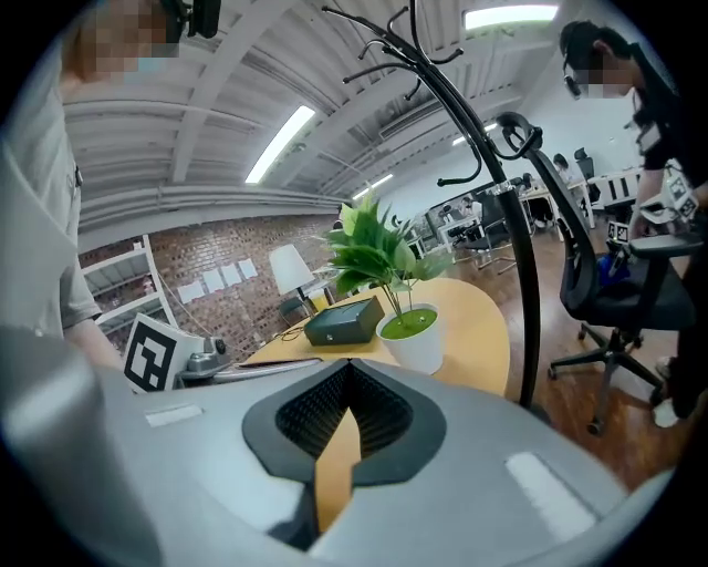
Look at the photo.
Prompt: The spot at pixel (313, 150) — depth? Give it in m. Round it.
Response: About 2.08 metres.

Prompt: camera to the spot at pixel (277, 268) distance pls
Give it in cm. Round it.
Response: About 61 centimetres.

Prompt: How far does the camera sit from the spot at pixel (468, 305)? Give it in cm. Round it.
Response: About 37 centimetres.

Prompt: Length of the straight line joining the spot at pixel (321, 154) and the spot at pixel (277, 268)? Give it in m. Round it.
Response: About 2.98 metres.

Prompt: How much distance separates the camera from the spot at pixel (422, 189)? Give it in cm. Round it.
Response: About 425 centimetres.

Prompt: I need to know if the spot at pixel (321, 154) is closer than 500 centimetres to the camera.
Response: Yes.

